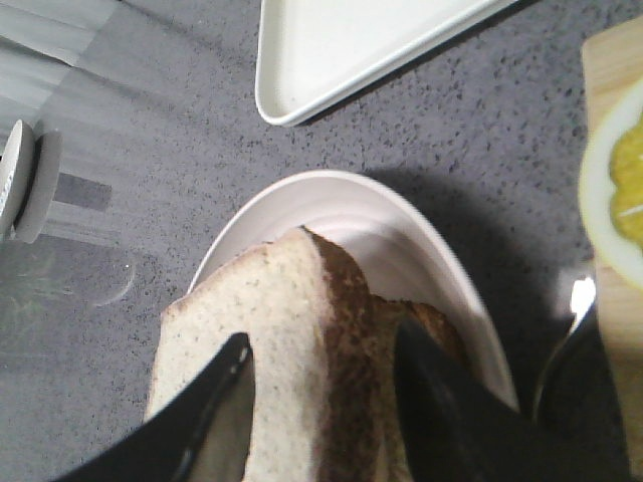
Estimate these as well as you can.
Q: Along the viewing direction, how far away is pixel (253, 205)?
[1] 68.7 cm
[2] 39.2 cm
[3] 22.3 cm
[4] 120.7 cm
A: 3
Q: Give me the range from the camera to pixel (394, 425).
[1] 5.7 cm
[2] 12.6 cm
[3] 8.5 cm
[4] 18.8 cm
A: 2
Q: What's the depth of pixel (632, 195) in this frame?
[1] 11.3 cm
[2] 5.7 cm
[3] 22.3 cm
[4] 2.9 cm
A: 1
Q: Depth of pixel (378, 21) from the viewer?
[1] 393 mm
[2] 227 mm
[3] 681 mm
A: 2
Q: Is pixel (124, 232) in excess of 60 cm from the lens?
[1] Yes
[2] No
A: 2
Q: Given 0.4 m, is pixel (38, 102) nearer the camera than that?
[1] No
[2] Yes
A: 1
